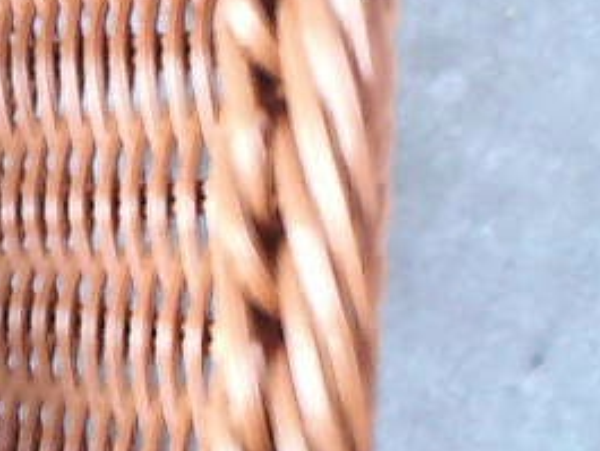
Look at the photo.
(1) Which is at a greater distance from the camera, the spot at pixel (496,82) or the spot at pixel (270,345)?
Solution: The spot at pixel (496,82)
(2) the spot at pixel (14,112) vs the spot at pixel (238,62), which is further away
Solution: The spot at pixel (14,112)
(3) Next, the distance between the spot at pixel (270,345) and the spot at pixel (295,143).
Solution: 0.7 inches
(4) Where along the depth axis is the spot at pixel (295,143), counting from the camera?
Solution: 3.6 inches
